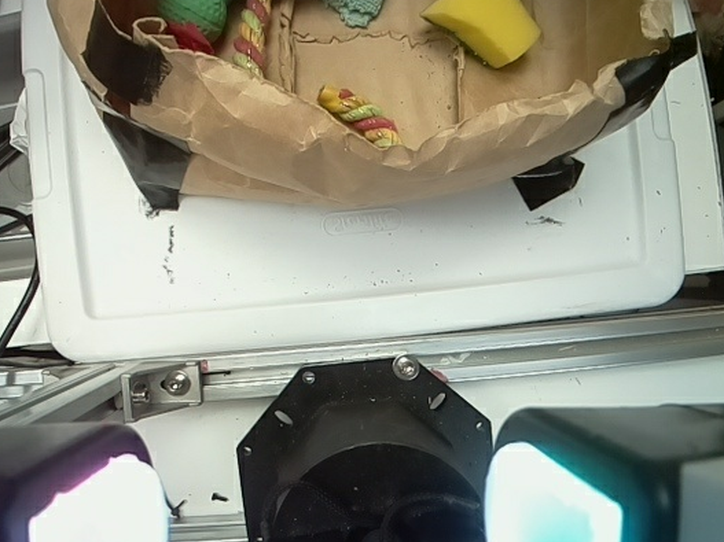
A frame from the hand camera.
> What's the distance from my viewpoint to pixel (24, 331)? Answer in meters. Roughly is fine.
Close to 0.27m.
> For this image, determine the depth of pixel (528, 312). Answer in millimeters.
It's roughly 277mm from the lens.
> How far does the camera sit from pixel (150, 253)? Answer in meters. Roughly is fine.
I'd say 0.27m.
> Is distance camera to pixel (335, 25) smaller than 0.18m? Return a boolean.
false
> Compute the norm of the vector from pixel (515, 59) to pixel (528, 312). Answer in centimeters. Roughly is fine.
About 16cm, straight-line.
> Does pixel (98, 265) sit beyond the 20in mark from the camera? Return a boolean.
false
